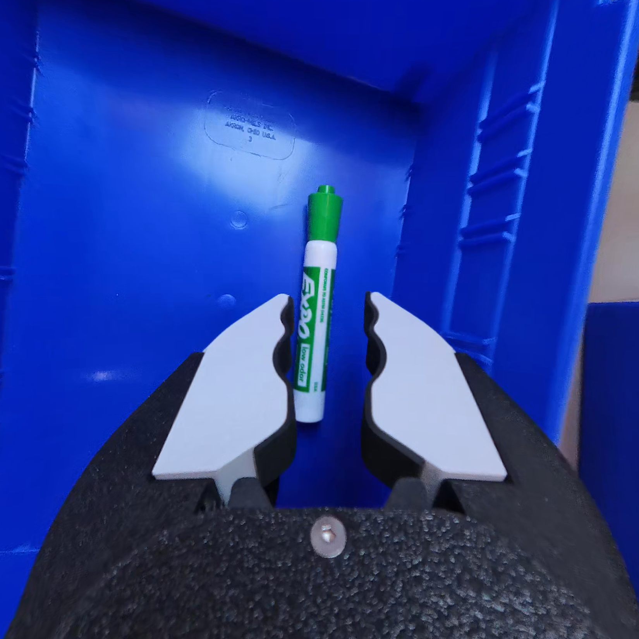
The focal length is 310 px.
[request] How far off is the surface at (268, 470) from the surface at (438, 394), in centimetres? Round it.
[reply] I get 5 centimetres.
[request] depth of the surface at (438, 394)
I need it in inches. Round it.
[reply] The surface at (438, 394) sits about 3 inches away.
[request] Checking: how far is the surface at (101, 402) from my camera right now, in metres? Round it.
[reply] Maybe 0.16 metres.
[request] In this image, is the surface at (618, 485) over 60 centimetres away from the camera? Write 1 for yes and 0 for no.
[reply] 0
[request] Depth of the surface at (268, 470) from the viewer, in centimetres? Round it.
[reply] I'd say 7 centimetres.
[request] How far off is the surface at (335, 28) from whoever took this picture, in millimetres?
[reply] 140 millimetres, roughly.
